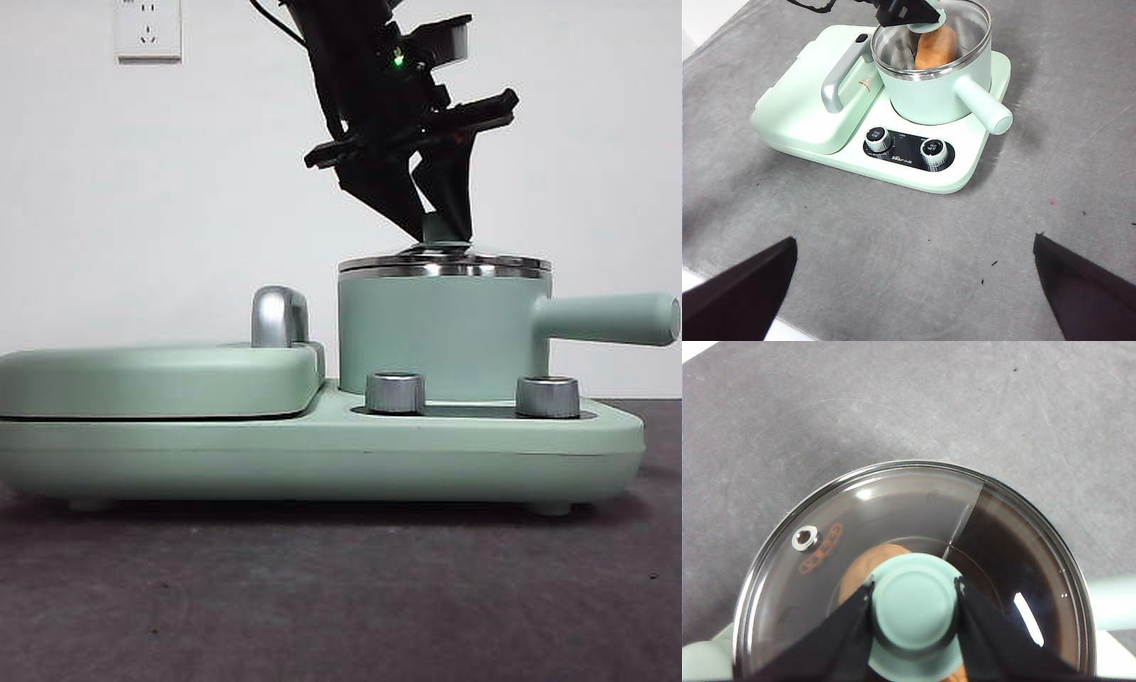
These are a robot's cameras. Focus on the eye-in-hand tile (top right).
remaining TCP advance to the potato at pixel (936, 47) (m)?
0.338 meters
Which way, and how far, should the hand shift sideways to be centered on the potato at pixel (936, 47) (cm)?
right by 2.8 centimeters
